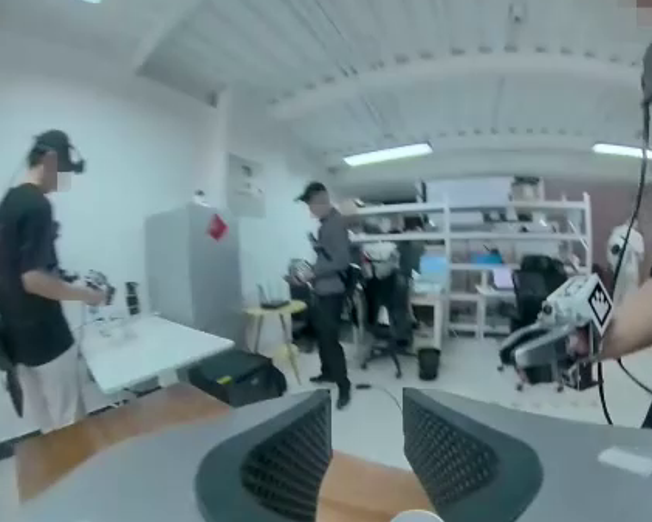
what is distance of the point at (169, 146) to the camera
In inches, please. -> 71.8
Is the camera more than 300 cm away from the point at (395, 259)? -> No
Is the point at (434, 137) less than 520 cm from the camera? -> Yes
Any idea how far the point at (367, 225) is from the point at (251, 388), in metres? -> 3.250
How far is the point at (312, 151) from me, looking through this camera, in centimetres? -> 369.6
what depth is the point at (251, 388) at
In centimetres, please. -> 134.1
